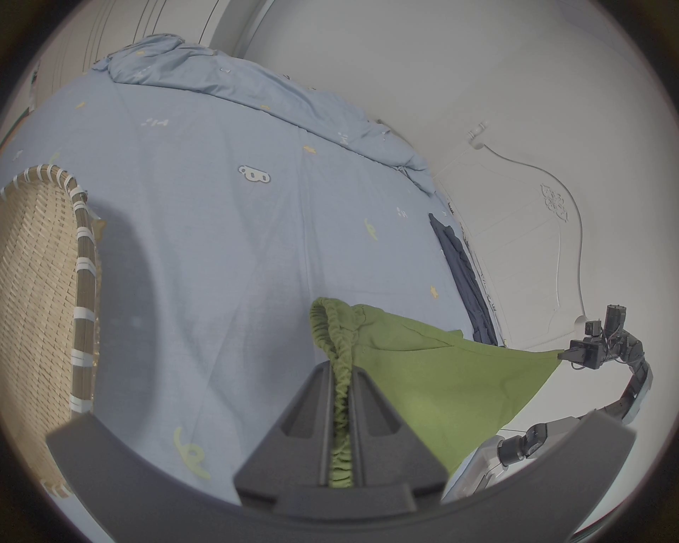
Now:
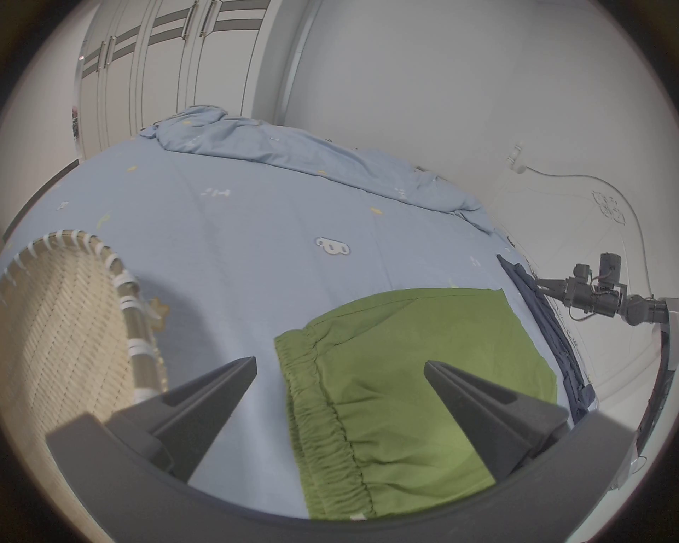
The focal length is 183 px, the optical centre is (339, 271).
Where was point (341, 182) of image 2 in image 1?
[284, 119]
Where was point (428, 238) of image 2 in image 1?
[357, 183]
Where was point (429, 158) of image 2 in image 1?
[392, 114]
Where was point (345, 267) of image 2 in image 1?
[261, 192]
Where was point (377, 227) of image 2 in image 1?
[306, 164]
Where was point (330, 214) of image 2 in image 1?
[260, 146]
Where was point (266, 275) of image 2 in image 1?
[188, 194]
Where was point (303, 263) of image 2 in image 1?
[223, 186]
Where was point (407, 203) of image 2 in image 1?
[348, 148]
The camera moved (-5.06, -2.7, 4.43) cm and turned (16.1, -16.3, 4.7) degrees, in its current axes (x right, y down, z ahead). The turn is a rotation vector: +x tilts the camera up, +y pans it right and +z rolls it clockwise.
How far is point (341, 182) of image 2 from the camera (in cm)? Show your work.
Match in image 1: (284, 119)
Lens distortion: too large to triangulate
Estimated depth ~ 45.3 cm
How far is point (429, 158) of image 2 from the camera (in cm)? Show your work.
Match in image 1: (392, 114)
Lens distortion: too large to triangulate
Estimated depth ~ 130.6 cm
